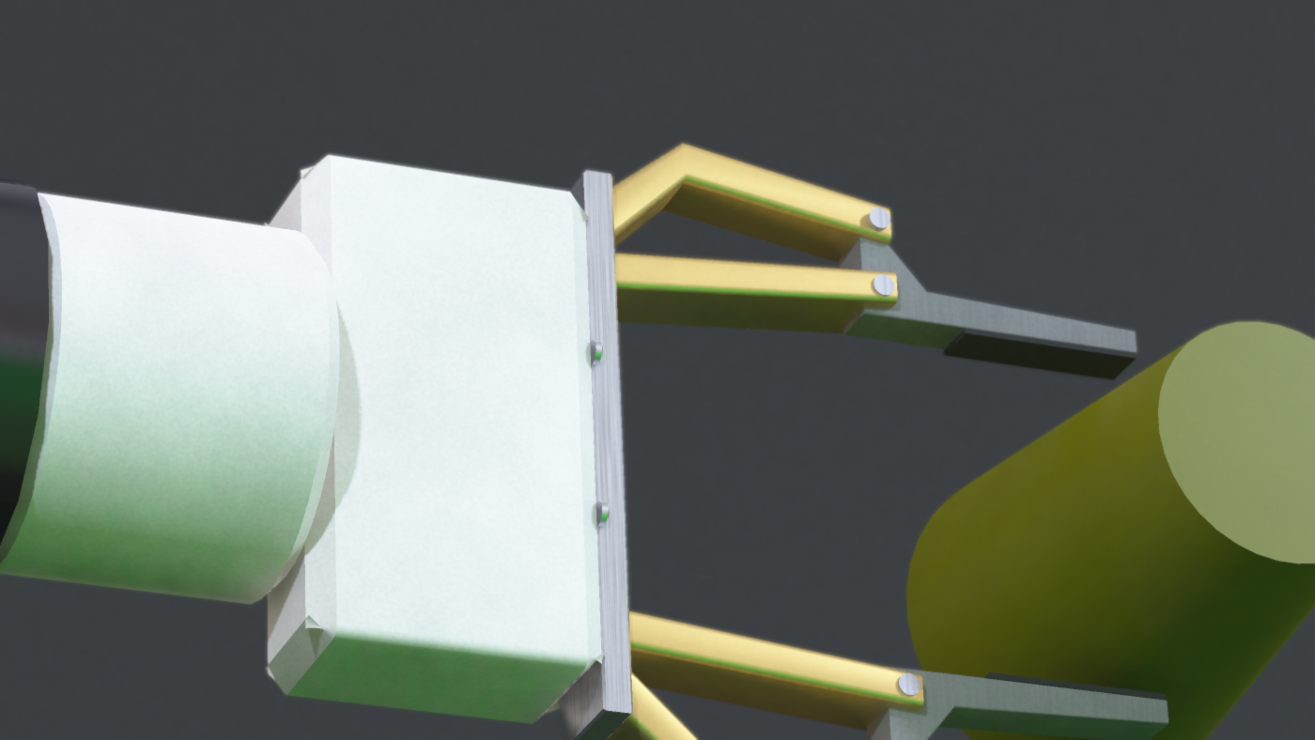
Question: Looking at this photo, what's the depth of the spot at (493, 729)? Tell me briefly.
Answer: Seen from the camera, the spot at (493, 729) lies at a depth of 157.6 cm.

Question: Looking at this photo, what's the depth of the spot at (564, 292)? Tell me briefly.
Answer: Seen from the camera, the spot at (564, 292) lies at a depth of 104.9 cm.

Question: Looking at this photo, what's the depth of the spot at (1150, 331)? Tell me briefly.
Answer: Seen from the camera, the spot at (1150, 331) lies at a depth of 190.4 cm.

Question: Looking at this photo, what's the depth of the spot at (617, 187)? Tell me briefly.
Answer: Seen from the camera, the spot at (617, 187) lies at a depth of 107.4 cm.

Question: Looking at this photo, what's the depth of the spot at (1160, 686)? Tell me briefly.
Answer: Seen from the camera, the spot at (1160, 686) lies at a depth of 108.3 cm.

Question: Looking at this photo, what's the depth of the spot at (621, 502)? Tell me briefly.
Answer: Seen from the camera, the spot at (621, 502) lies at a depth of 103.8 cm.

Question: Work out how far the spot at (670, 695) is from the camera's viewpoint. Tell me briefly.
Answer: The camera is separated from the spot at (670, 695) by 162.1 cm.

